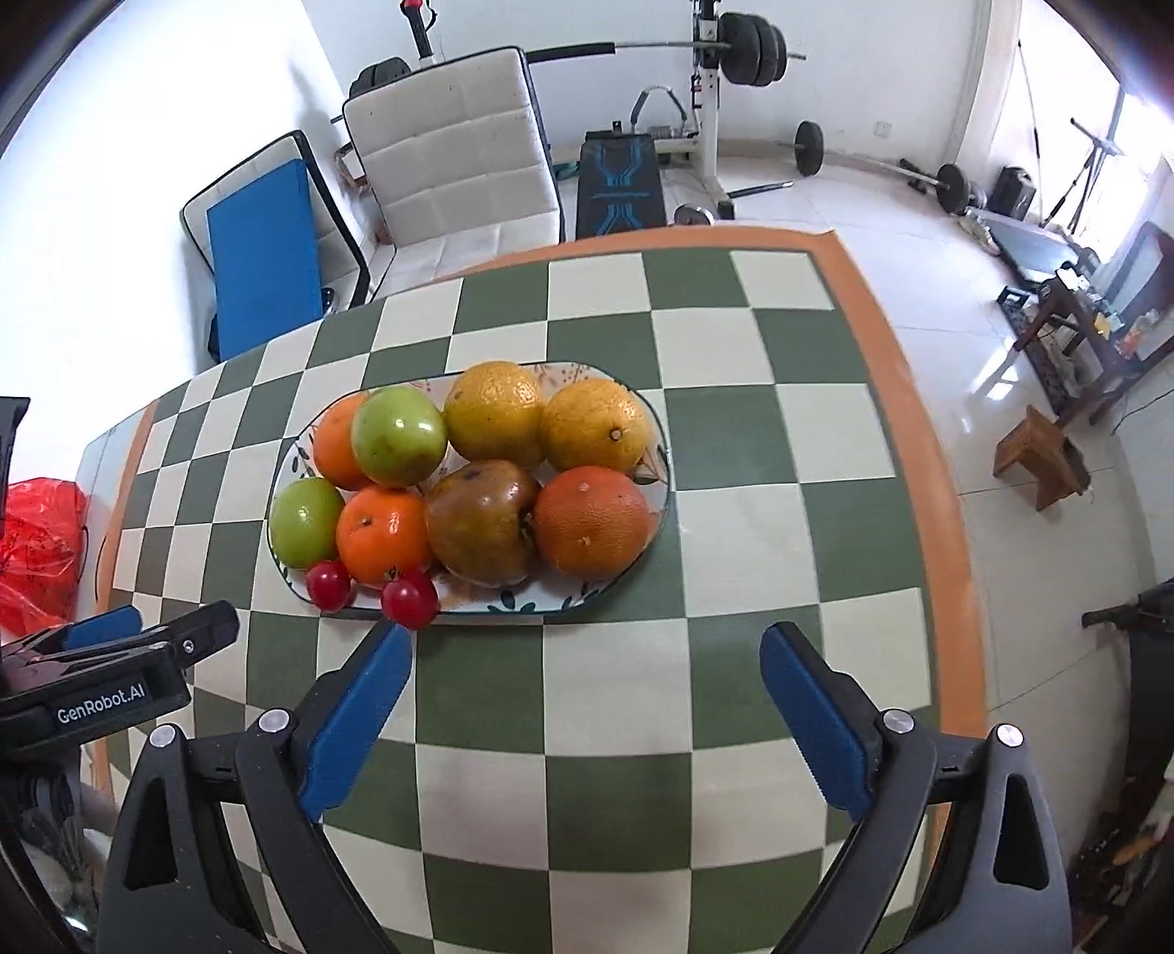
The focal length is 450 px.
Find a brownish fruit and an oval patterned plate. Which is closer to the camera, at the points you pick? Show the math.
Brownish fruit: at (478, 511), depth ~ 20.3 cm
Oval patterned plate: at (548, 591), depth ~ 23.5 cm
Compare the depths: 20.3 < 23.5
Answer: brownish fruit
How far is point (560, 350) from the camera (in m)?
0.320
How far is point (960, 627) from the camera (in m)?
0.205
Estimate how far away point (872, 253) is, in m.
1.287
